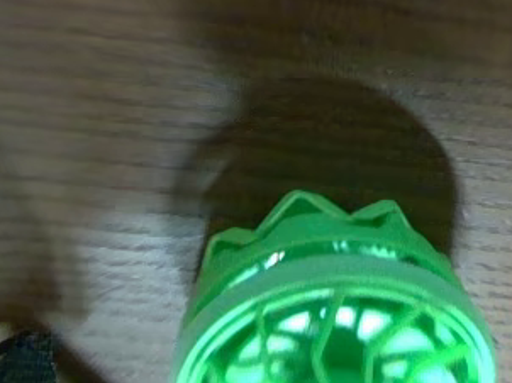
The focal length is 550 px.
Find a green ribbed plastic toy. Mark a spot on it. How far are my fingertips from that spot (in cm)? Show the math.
Where the fingertips would meet: at (302, 362), depth ≈ 9.5 cm
Green ribbed plastic toy: at (333, 371), depth ≈ 7.9 cm
Ahead = object depth − fingertip depth = 7.9 − 9.5 = -1.6 cm
Right of the fingertips ≈ 0.5 cm
Down from the fingertips ≈ -0.4 cm
Straight-line distance = √(ahead² + right² + down²) = √((-1.6)² + 0.5² + (-0.4)²) = 1.7 cm
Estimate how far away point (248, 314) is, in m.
0.08
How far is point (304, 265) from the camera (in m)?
0.08
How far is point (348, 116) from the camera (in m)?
0.09
